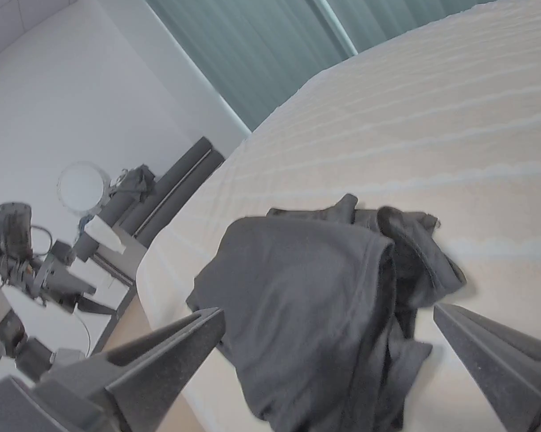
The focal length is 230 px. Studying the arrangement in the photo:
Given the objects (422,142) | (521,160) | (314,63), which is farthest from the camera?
(314,63)

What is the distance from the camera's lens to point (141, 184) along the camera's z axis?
1.924 metres

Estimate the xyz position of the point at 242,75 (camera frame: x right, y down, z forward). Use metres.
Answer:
(-0.321, -1.337, 2.006)

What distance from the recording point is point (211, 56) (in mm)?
1978

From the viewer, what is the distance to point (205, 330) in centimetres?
8.8

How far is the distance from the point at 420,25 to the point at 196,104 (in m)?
2.138

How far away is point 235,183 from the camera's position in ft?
2.162

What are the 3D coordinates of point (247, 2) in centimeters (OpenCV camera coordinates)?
(-26.7, -161.7, 136.2)

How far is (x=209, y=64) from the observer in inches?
81.50

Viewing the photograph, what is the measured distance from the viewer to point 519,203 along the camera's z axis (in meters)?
0.111

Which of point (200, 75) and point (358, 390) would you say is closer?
point (358, 390)

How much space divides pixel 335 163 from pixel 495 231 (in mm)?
262

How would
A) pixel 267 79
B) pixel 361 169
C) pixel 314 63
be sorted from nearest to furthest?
pixel 361 169 < pixel 314 63 < pixel 267 79

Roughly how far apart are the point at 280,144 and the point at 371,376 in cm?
60.9

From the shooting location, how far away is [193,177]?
2232mm

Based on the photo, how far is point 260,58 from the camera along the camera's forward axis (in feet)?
5.690

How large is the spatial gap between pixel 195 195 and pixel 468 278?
93.2 centimetres

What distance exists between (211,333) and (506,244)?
190 millimetres

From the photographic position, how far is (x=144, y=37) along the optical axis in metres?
1.853

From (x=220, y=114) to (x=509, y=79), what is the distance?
2.546 meters

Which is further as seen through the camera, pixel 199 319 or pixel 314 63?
pixel 314 63

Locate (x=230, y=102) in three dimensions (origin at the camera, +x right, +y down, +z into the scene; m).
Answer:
(-0.484, -1.241, 2.400)

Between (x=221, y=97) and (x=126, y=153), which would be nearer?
(x=126, y=153)
